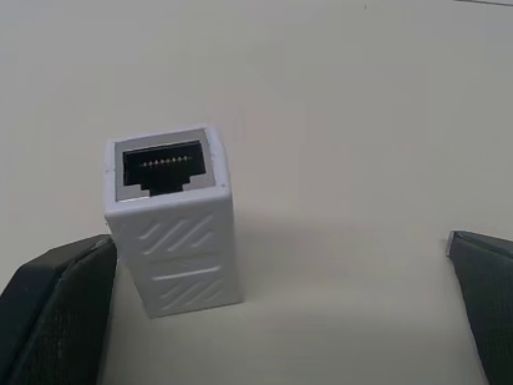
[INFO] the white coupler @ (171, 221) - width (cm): 2.1
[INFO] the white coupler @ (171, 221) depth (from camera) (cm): 8.4
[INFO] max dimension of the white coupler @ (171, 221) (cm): 3.7
